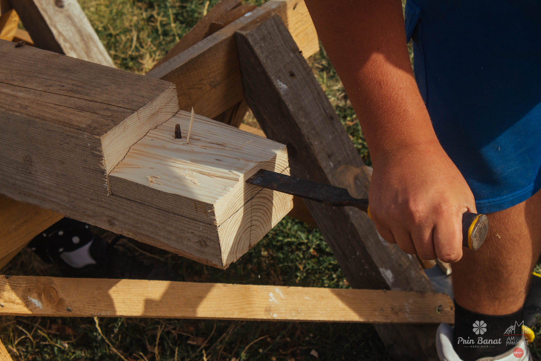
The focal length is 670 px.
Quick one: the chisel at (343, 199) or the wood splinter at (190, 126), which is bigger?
chisel
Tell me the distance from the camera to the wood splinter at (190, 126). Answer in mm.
745
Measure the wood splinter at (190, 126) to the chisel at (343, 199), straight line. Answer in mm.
190
